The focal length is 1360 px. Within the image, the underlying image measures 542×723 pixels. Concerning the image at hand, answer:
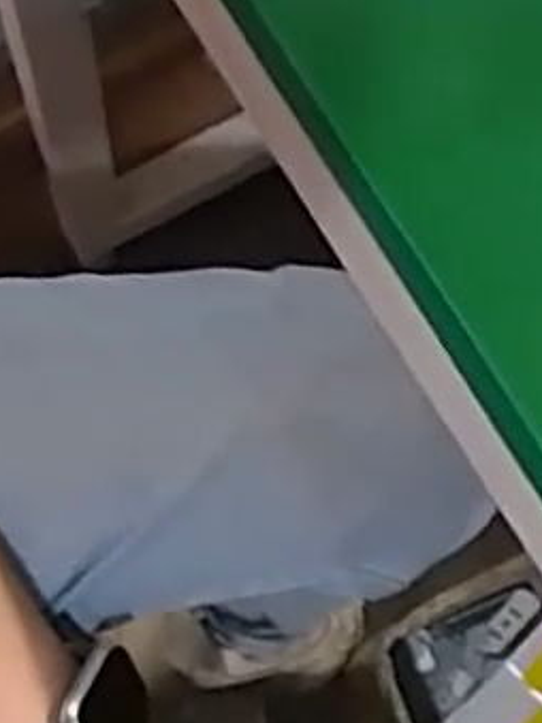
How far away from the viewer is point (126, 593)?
1.712ft

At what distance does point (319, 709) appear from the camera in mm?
1028

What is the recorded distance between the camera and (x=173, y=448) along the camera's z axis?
49.8cm

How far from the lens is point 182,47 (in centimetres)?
97.7

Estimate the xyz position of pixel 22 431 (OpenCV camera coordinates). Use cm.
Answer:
(-9.1, 2.6, 49.8)

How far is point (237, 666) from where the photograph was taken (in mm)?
862

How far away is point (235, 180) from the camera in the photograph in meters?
1.061

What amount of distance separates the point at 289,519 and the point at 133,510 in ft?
0.200

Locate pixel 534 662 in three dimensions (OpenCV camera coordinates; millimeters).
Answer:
(197, 225, 1019)

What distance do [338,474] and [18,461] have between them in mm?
118

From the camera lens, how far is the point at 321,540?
0.533 meters

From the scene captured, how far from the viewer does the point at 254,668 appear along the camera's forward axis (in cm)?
86.4

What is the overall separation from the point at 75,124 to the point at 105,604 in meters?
0.430

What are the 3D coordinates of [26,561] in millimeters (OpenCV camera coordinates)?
(-91, 74, 502)

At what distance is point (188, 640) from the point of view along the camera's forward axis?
0.848 metres
